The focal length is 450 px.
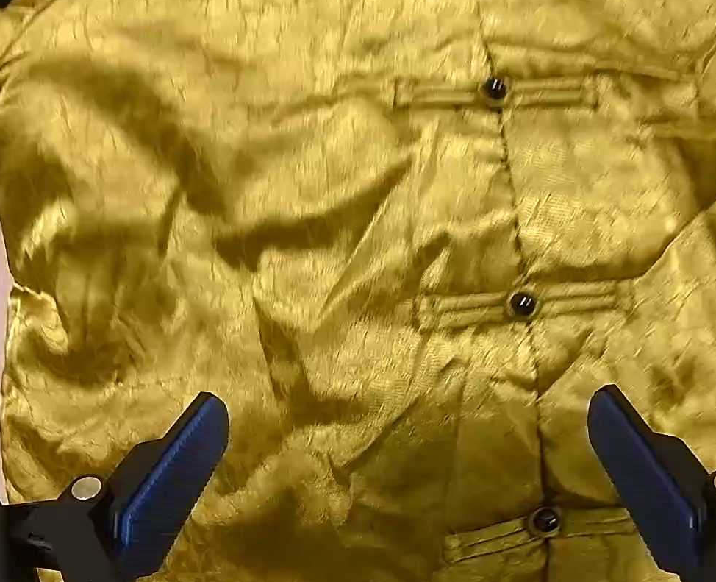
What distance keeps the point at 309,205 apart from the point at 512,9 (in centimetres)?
13.9

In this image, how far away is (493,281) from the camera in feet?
0.587

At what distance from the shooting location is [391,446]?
17.8 centimetres

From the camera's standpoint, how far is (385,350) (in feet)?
0.596

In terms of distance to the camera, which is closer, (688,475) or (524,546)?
(688,475)

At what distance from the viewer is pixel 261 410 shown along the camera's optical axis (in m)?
0.185

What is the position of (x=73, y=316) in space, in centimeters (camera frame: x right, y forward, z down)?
(-14.1, 19.1, 1.5)

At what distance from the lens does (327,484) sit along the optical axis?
0.180 meters

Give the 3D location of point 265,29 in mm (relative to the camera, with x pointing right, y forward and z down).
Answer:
(-47, 185, -122)

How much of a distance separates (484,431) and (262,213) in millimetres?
130

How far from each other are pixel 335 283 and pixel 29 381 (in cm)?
17.6

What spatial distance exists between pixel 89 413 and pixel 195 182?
0.124 metres

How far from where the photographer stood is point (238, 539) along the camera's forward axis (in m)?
0.181

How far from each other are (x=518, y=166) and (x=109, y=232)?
189 millimetres

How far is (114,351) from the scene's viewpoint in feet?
0.626

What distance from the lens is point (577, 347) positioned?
6.75 inches

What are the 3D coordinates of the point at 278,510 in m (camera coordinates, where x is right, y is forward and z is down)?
(-0.037, 0.181, 0.097)

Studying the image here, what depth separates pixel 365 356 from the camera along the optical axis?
0.182 meters

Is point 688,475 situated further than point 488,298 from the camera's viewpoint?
No

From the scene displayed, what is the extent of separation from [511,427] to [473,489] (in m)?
0.031
